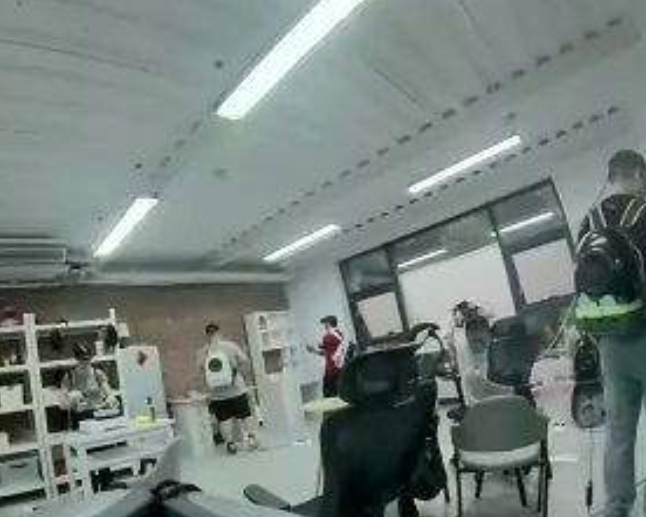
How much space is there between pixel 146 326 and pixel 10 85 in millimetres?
3551

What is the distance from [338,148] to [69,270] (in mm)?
3283

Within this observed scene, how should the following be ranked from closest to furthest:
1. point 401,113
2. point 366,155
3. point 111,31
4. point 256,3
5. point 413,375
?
point 413,375 < point 111,31 < point 256,3 < point 401,113 < point 366,155

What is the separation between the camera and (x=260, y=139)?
9.890 feet

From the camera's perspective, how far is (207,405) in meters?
4.073

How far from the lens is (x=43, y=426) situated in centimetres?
246.1

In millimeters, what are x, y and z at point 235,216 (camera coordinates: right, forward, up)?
(-1046, 4353, 540)

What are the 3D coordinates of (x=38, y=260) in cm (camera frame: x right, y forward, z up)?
(-293.1, 291.3, 8.3)

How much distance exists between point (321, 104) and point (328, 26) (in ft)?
3.939

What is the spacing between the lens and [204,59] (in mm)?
1981

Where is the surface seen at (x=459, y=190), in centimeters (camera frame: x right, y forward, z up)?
(186.7, 515.0, 91.6)

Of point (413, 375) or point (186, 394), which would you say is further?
point (186, 394)

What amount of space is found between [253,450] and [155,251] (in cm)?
303.6

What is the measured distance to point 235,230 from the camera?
15.755 feet

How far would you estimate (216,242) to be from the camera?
16.375 ft

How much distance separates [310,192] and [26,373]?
3.835 meters

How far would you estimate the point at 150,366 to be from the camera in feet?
12.361

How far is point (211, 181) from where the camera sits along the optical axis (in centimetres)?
336.5

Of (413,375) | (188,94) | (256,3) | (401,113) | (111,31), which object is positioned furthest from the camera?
(401,113)

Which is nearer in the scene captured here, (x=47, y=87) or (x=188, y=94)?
(x=47, y=87)

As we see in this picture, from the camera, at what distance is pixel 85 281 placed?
12.253ft

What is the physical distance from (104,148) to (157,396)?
2936mm
